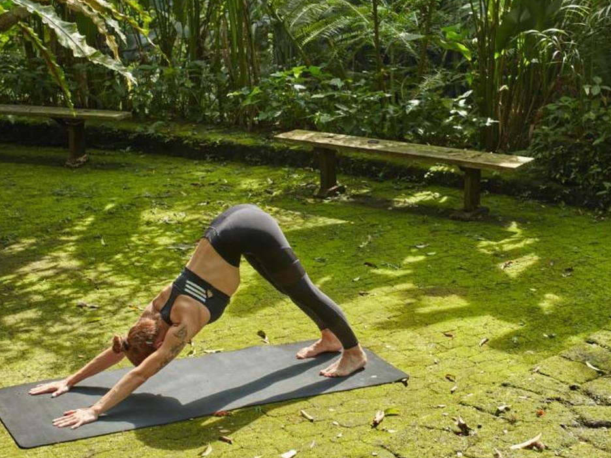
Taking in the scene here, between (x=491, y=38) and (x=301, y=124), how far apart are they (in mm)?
1958

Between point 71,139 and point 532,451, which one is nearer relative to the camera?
point 532,451

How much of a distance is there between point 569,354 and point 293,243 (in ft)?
8.55

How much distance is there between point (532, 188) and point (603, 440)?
13.7 feet

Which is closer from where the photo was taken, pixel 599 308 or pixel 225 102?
pixel 599 308

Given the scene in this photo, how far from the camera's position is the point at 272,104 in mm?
9273

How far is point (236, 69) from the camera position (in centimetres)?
1018

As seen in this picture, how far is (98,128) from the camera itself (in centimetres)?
1021

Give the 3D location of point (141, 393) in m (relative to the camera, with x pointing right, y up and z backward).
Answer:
(-0.67, -0.68, -4.46)

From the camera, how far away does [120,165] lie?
30.6ft

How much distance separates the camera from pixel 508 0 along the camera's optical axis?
803cm

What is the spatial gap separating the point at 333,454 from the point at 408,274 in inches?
92.2

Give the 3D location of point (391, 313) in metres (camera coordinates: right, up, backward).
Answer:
(0.44, -0.43, -5.40)

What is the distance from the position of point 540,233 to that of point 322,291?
1775 mm

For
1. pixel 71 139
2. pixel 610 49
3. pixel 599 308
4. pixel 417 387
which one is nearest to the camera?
pixel 417 387

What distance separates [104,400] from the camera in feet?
13.8

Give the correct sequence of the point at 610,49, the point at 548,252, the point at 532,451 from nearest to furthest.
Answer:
the point at 532,451, the point at 548,252, the point at 610,49

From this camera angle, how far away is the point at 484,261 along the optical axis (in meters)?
6.23

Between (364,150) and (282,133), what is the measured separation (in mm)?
1266

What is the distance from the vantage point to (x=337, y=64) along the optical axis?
404 inches

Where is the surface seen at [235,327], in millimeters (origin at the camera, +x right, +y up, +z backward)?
(-345, -488, -5326)

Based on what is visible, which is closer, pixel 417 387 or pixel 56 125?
pixel 417 387

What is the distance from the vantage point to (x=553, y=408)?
4.01 metres
